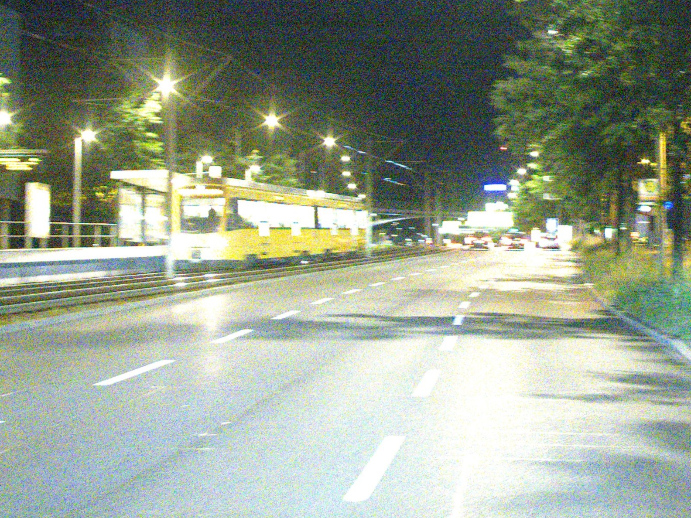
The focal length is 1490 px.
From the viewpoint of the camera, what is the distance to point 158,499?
885 centimetres

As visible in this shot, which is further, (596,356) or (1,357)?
(596,356)

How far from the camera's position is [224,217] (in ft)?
197

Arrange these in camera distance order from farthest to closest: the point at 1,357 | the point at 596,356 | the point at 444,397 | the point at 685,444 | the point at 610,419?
the point at 596,356 → the point at 1,357 → the point at 444,397 → the point at 610,419 → the point at 685,444

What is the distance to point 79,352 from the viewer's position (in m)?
18.6

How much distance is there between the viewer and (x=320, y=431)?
1198 cm

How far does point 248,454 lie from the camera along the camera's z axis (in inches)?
417

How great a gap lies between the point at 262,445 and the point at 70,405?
2.83 meters

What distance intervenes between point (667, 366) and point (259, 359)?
5.14 meters

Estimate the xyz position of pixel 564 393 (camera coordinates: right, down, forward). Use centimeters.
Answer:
(225, 138, 1531)

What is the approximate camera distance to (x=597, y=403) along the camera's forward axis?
1435 cm

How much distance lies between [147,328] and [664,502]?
605 inches

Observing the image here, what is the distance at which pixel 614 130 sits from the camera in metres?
52.7

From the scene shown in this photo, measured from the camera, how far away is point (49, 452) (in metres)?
10.7

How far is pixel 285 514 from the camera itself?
27.8 feet

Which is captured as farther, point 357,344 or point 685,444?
point 357,344

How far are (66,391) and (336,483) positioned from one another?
18.3ft

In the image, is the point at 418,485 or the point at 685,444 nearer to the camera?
the point at 418,485

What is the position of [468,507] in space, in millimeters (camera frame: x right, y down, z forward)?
(720, 1448, 8745)

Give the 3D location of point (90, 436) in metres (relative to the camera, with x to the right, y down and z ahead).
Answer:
(-1.96, 1.36, 11.50)

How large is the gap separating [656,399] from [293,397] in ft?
11.9

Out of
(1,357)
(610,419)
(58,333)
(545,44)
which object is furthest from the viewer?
(545,44)

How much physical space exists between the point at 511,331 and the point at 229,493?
16.5m
